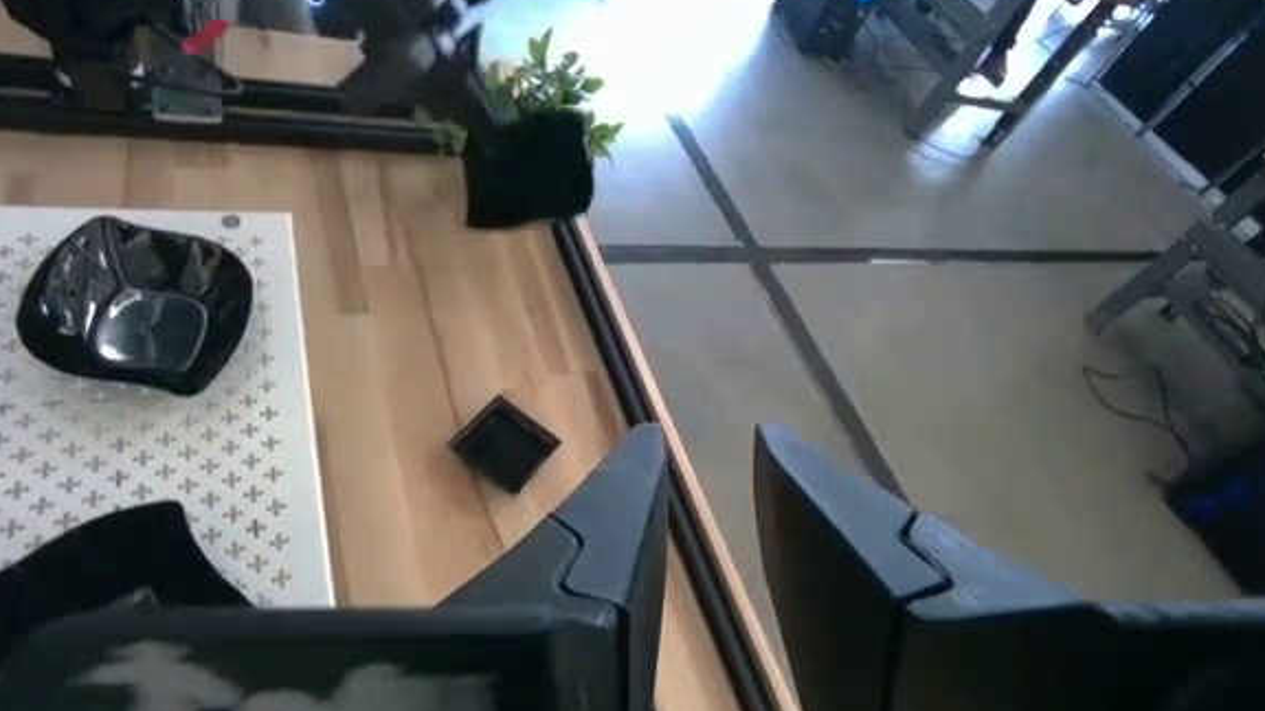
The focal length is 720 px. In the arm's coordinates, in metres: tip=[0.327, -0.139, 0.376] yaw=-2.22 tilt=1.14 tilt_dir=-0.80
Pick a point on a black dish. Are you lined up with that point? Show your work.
Black dish: at (137, 299)
Going straight down, the gripper lands: below the picture
Gap right in the picture: about -0.195 m
Gap up in the picture: about 0.174 m
Picture right, in the arm's axes = (cos(yaw), sin(yaw)) = (cos(-2.22), sin(-2.22)) = (-0.605, -0.797)
Picture up, in the arm's axes = (-sin(yaw), cos(yaw)) = (0.797, -0.605)
Move = gap right * picture right + gap up * picture up = -0.195 * (-0.605, -0.797) + 0.174 * (0.797, -0.605) = (0.257, 0.050) m
New position = tip + move = (0.327, -0.139) + (0.257, 0.050) = (0.584, -0.089) m
Distance to move = sqrt(0.257^2 + 0.050^2) = 0.262 m
Lined up (within 0.02 m)? 0.262 >= 0.02, so no
